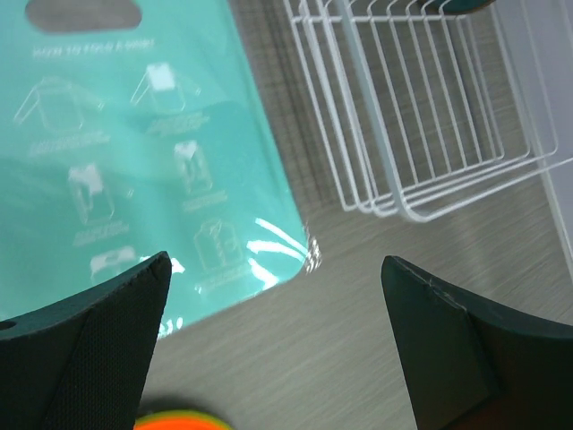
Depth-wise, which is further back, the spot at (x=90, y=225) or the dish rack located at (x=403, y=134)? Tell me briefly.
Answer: The dish rack located at (x=403, y=134) is deeper.
